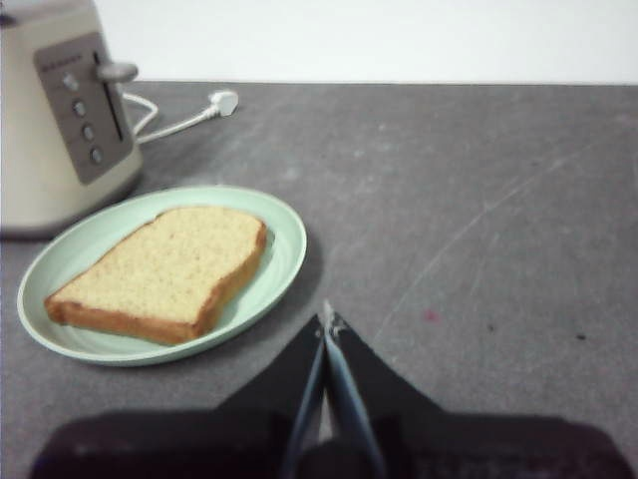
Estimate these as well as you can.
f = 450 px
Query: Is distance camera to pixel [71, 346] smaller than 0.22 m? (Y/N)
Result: N.
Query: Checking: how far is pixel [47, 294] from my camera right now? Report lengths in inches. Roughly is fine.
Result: I'd say 12 in.
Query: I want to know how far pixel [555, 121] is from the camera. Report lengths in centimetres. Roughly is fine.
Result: It's about 55 cm away.
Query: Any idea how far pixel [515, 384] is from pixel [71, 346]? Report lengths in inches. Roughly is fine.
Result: Close to 10 in.
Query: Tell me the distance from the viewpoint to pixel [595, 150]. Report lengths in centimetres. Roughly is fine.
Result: About 48 cm from the camera.
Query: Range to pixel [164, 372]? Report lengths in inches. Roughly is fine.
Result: Maybe 11 in.
